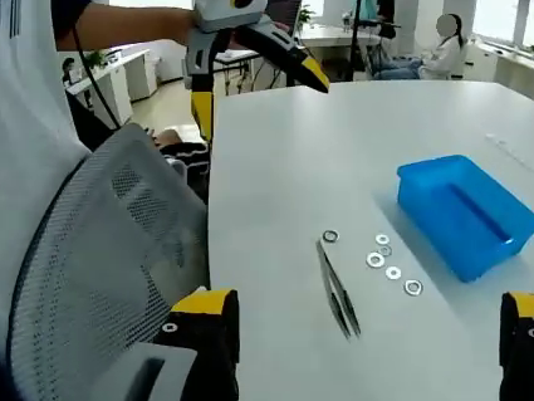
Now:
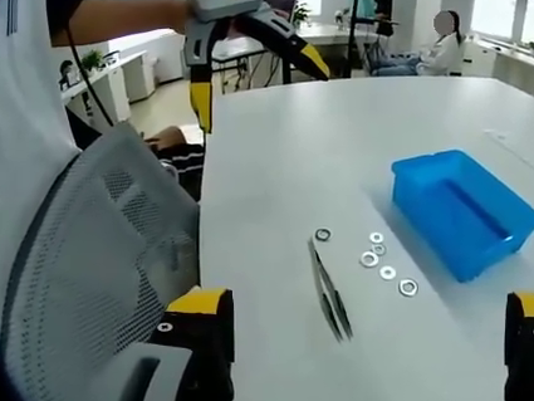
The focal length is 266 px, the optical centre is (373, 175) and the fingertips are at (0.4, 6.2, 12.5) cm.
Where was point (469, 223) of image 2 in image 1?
[472, 225]
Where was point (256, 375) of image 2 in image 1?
[264, 373]
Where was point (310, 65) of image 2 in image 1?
[311, 77]
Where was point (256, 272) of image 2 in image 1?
[265, 272]
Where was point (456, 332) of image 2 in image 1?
[459, 331]
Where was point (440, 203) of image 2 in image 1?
[444, 206]
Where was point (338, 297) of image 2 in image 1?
[347, 296]
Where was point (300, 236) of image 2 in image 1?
[308, 238]
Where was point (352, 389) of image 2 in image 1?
[359, 386]
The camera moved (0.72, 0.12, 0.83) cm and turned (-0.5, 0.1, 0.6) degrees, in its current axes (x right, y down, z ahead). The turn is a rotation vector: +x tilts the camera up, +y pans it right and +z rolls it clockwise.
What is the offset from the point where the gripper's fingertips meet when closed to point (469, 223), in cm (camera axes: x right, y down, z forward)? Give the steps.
Match in image 1: (472, 225)
Lens distortion: small
Without the rotation = (472, 225) rotated by (0.5, -0.1, -0.6) degrees = (472, 222)
Parallax in x = 472 - 469 = 3 px, too small to triangulate
Estimated depth: about 32.8 cm
Right of the camera: about 12.5 cm
Down from the camera: about 6.2 cm
Offset = (right, down, depth) - fingertips = (12.5, 6.2, 32.8) - (0.4, 6.2, 12.5) = (12.1, 0.0, 20.3) cm
If I closed now, would that point be between the fingertips? no
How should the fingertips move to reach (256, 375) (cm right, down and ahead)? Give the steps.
Match in image 1: (264, 373)
Lens distortion: too large to triangulate
Estimated depth: about 15.6 cm
Right of the camera: about -9.5 cm
Down from the camera: about 16.3 cm
Offset = (right, down, depth) - fingertips = (-9.5, 16.3, 15.6) - (0.4, 6.2, 12.5) = (-9.9, 10.1, 3.1) cm
If I closed now, would that point be between the fingertips? no
